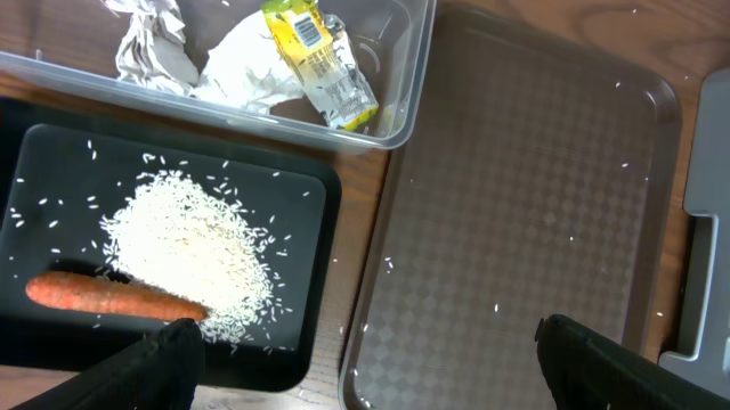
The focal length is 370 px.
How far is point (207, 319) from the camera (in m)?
0.32
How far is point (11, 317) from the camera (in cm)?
29.2
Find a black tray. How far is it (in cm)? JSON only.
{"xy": [51, 339], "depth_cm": 29.6}
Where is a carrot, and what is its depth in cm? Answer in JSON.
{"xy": [59, 289], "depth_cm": 28.1}
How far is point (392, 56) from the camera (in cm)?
34.2
